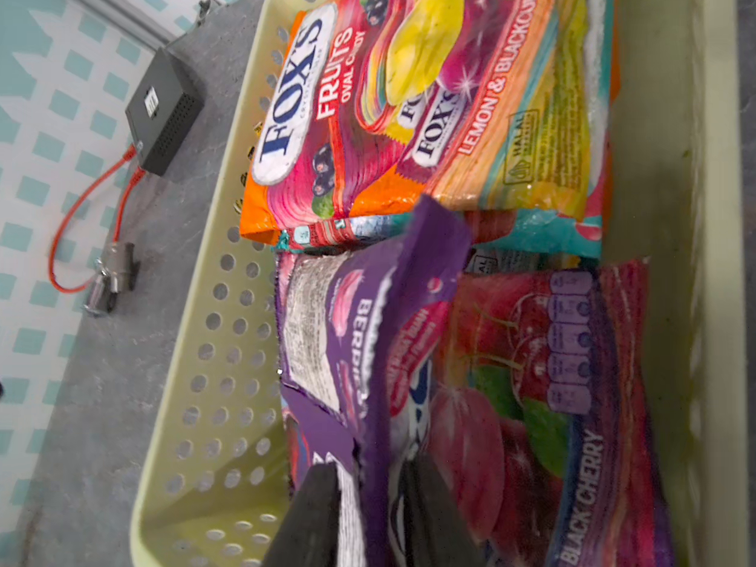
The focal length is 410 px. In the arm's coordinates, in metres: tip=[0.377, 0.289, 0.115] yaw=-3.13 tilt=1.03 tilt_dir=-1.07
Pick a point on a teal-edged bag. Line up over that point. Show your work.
Teal-edged bag: pixel (528, 233)
Spot straight below the gripper: (474, 480)
Gap right in the picture: about 0.034 m
Gap up in the picture: about 0.068 m
Picture right, in the arm's axes = (cos(yaw), sin(yaw)) = (cos(-3.13), sin(-3.13)) = (-1.000, -0.012)
Picture up, in the arm's axes = (-sin(yaw), cos(yaw)) = (0.012, -1.000)
Move = gap right * picture right + gap up * picture up = 0.034 * (-1.000, -0.012) + 0.068 * (0.012, -1.000) = (-0.033, -0.068) m
New position = tip + move = (0.377, 0.289) + (-0.033, -0.068) = (0.344, 0.221) m
Length of the move = sqrt((-0.033)^2 + (-0.068)^2) = 0.076 m
Lined up before moving (within 0.02 m)? 0.076 >= 0.02, so no
